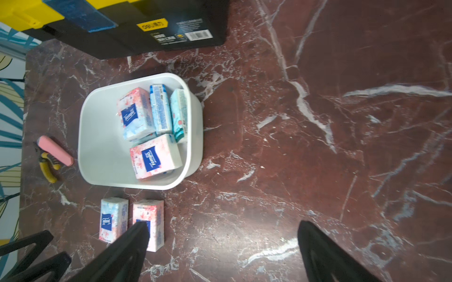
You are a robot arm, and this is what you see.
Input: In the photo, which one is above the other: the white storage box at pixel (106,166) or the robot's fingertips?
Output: the white storage box at pixel (106,166)
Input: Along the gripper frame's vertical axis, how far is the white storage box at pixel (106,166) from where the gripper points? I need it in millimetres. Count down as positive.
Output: 108
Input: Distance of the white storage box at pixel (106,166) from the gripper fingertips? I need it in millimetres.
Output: 335
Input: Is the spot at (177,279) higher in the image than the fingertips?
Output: no
